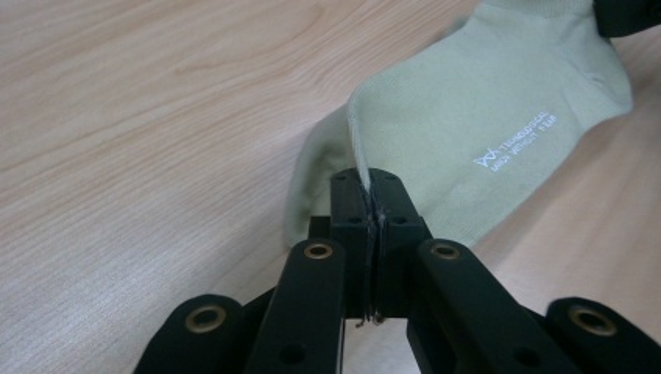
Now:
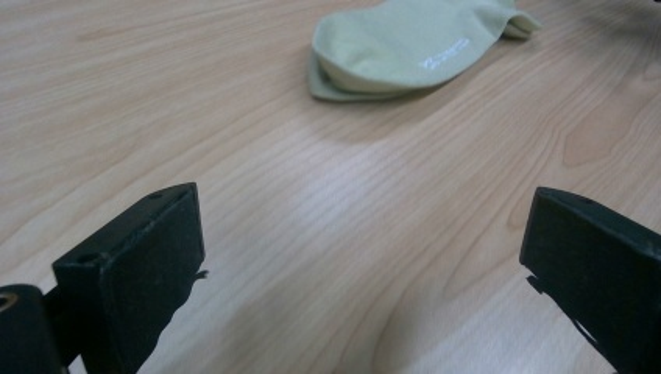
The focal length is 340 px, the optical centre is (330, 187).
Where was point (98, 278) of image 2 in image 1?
on the gripper
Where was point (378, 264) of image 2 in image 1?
out of view
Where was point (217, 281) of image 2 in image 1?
out of view
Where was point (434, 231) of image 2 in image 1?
out of view
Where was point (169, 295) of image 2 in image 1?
on the gripper
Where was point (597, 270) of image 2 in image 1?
on the gripper
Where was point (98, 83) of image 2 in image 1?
out of view
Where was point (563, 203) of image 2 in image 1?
on the gripper
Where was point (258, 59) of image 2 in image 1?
[174, 221]
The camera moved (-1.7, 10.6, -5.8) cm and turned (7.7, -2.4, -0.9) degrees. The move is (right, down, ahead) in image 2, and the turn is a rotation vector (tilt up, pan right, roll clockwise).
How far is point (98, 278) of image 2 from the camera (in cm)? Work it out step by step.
In image 1: it moves with the camera, so can't triangulate
Depth by eye ≈ 5.5 cm
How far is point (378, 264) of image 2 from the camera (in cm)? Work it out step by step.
In image 1: out of view, so can't triangulate
Depth by eye ≈ 13.6 cm
